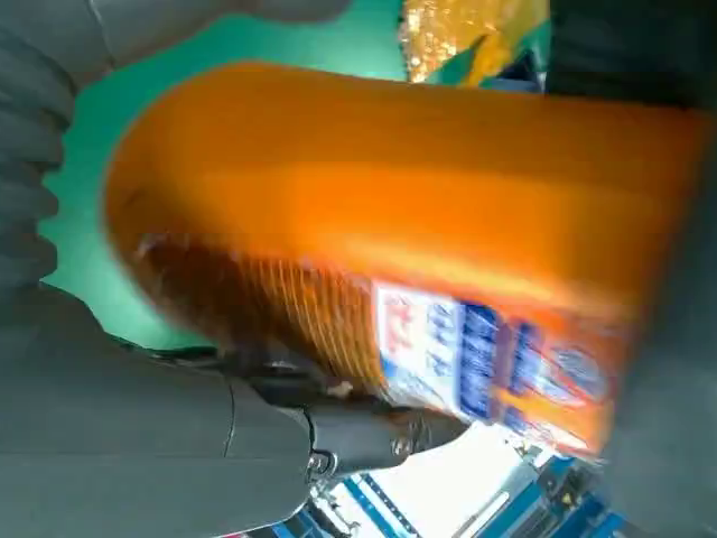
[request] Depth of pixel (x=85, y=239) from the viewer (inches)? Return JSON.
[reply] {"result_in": 13.5}
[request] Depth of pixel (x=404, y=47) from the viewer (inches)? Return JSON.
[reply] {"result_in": 18.0}
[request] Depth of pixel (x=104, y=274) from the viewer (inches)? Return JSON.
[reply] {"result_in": 15.2}
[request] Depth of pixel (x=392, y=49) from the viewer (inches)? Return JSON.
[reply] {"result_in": 17.7}
